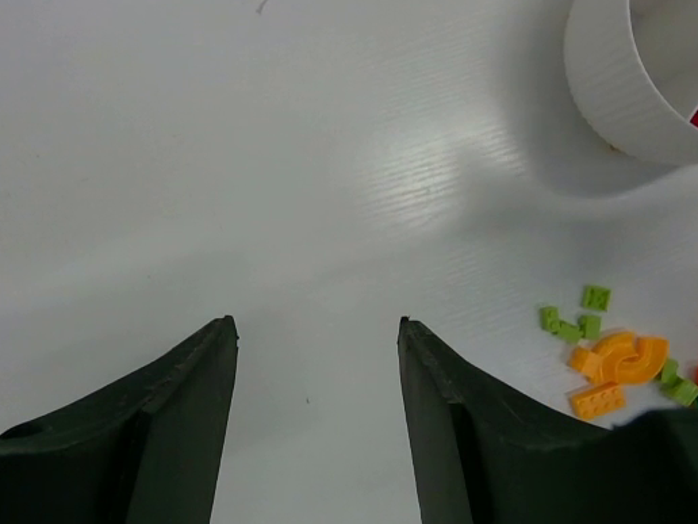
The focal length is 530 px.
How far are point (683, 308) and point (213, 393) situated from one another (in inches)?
13.99

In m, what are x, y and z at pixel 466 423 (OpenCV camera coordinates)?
(0.017, 0.024, 0.078)

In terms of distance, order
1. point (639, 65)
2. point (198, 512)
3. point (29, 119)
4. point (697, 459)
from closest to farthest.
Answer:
point (697, 459) < point (198, 512) < point (639, 65) < point (29, 119)

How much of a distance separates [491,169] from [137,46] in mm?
245

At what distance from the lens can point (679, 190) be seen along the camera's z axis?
0.36 m

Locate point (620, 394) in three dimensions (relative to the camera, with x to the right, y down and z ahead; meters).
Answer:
(0.183, 0.090, 0.359)

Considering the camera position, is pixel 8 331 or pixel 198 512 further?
pixel 8 331

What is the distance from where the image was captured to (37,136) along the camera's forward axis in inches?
13.32

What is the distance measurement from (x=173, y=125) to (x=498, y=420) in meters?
0.32

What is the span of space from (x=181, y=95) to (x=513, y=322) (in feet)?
0.87

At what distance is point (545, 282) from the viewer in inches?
14.14

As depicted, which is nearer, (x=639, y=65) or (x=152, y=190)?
(x=639, y=65)

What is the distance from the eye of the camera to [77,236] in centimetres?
34.3

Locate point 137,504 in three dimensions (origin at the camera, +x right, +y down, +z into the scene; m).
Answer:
(-0.032, 0.037, 0.080)

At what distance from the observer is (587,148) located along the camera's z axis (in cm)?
35.5

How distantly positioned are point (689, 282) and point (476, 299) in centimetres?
14.8

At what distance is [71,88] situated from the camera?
33.8 centimetres

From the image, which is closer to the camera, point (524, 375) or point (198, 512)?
point (198, 512)

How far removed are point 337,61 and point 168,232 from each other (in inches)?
6.17

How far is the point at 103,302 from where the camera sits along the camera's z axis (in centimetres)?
34.6

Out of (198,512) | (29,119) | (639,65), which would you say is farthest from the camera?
(29,119)

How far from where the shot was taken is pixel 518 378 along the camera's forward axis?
0.36m

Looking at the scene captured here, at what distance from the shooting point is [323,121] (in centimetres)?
34.6
